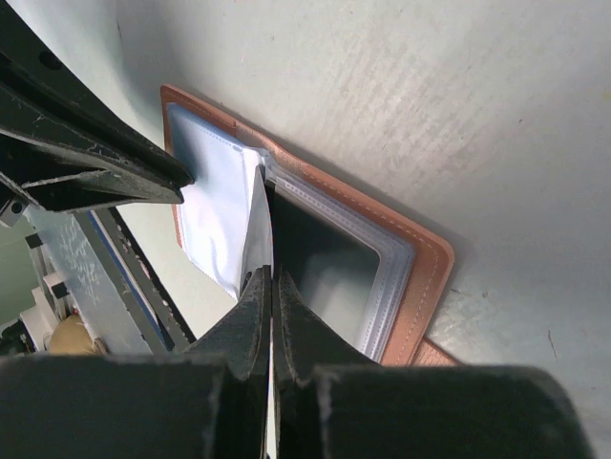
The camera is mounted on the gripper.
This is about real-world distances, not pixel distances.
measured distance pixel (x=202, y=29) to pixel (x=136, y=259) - 24.2 centimetres.
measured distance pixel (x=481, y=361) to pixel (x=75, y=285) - 70.2 centimetres.
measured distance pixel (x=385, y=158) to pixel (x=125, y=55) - 17.7 centimetres.
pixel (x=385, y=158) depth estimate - 12.6 centimetres.
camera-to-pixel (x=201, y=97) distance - 18.4 centimetres.
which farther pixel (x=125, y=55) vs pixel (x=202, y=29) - Pixel (x=125, y=55).
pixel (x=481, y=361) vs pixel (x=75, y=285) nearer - Pixel (x=481, y=361).
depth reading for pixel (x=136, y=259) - 35.3 centimetres.
